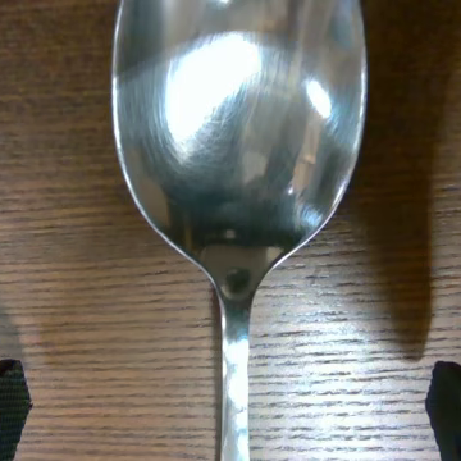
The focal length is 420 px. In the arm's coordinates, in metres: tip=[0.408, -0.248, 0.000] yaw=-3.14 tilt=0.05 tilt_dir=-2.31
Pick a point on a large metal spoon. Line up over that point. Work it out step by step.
Large metal spoon: pixel (233, 142)
Where the gripper would land: (221, 366)
Offset right in the image ≈ 0.001 m
Offset up in the image ≈ 0.055 m
Image right, in the arm's axes = (cos(yaw), sin(yaw)) = (cos(-3.14), sin(-3.14)) = (-1.000, -0.002)
Image up, in the arm's axes = (-sin(yaw), cos(yaw)) = (0.002, -1.000)
Move = offset right × image right + offset up × image up = 0.001 × (-1.000, -0.002) + 0.055 × (0.002, -1.000) = (-0.001, -0.055) m
Goal = tip + move = (0.408, -0.248) + (-0.001, -0.055) = (0.407, -0.303) m
Distance to move = √((-0.001)² + (-0.055)²) = 0.055 m
Lined up before moving (within 0.02 m)? 0.055 ≥ 0.02, so no
